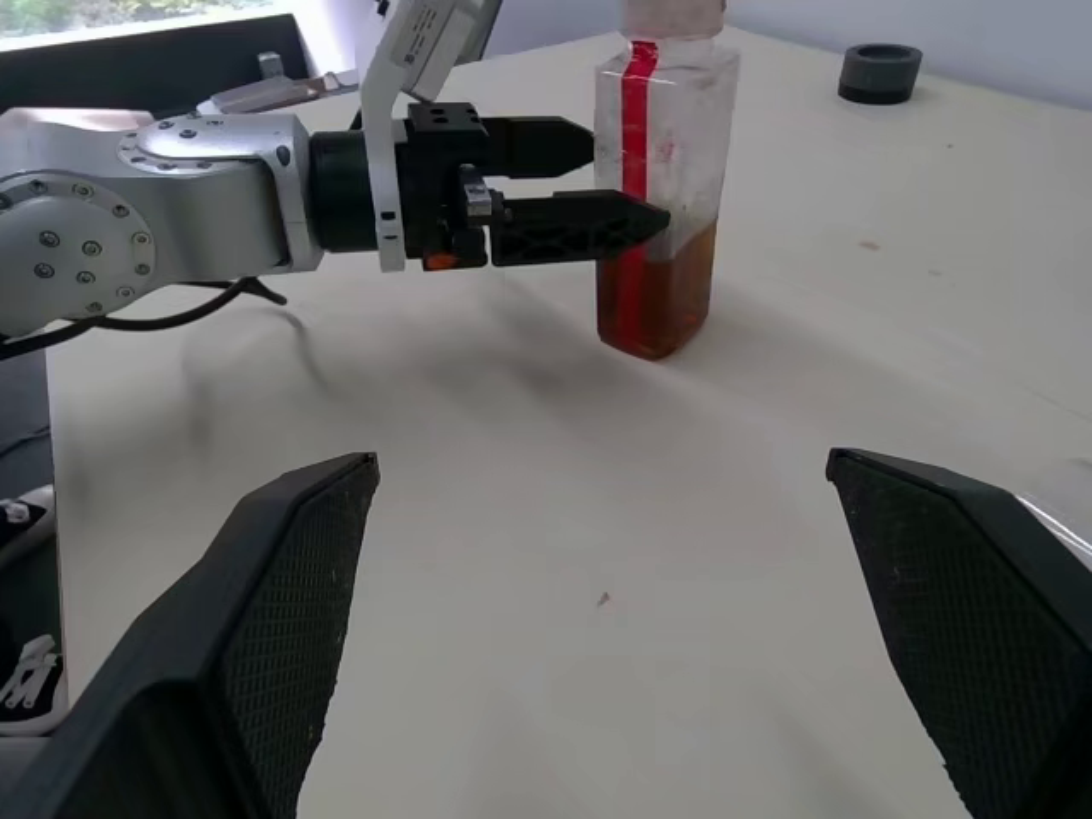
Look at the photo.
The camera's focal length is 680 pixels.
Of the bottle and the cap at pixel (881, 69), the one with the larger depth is the cap.
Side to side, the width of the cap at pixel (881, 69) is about 6.1 cm.
